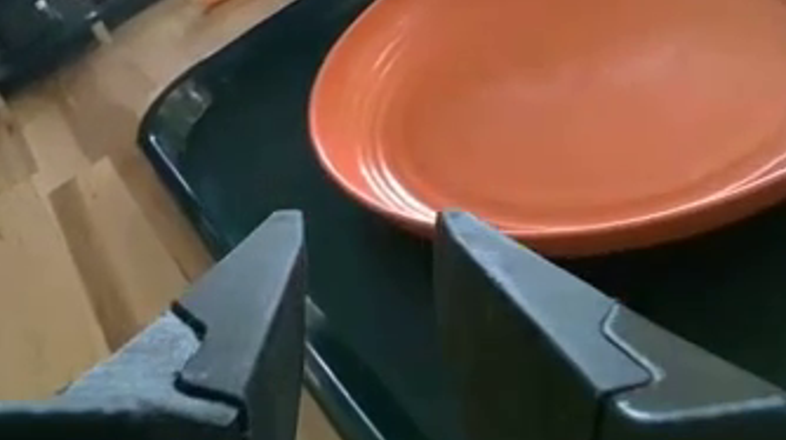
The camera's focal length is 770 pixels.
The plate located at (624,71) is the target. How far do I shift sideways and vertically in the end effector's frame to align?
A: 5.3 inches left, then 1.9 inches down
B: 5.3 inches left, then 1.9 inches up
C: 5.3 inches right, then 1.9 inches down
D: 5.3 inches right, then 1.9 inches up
C

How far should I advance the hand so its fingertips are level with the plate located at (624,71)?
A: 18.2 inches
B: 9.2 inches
B

